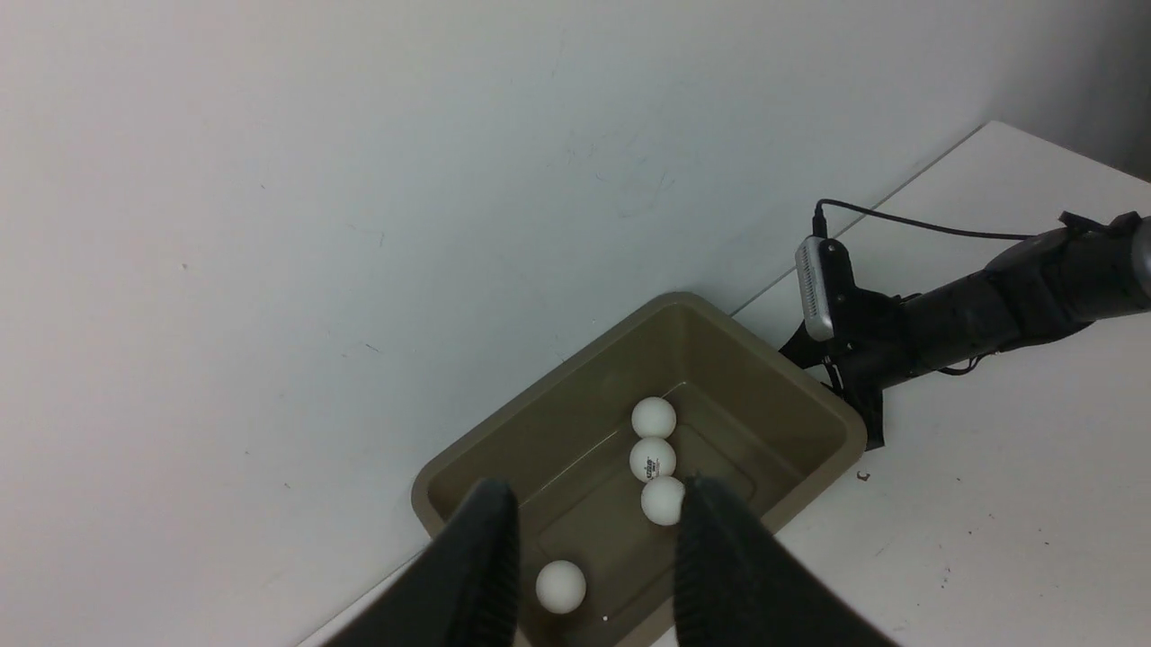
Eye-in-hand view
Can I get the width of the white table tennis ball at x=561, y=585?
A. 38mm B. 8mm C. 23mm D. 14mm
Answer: A
